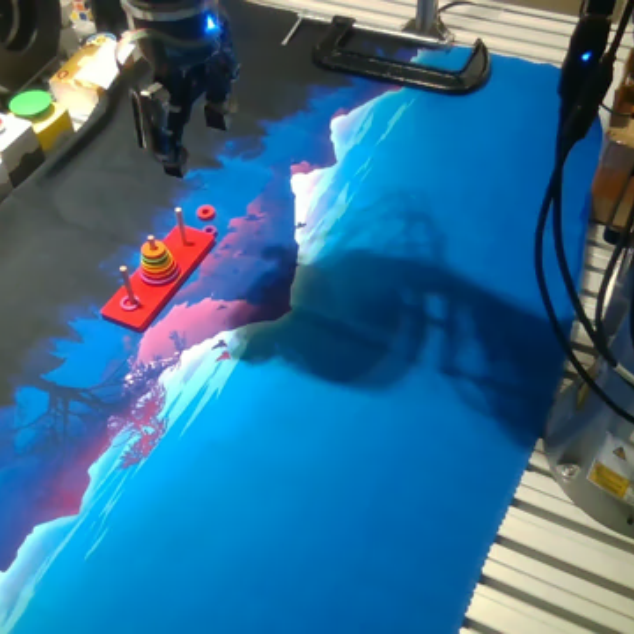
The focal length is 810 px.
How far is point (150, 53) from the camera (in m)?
0.732
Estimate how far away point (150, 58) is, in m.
0.737
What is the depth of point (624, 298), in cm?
71.4
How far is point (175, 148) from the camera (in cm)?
78.9
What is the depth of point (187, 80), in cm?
76.3
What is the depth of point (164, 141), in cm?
76.6
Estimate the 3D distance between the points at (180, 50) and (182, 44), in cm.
0.5
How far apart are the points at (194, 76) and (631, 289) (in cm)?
44.8
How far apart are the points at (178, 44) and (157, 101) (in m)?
0.053
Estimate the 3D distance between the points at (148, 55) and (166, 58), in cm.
1.9
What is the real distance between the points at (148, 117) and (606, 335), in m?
0.457
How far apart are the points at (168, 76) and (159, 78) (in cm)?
0.9
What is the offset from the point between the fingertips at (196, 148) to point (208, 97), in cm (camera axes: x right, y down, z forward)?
1.3, -5.4, 0.2
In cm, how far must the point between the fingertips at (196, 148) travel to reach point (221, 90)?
6.5
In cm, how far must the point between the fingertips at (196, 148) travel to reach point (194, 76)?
8.8
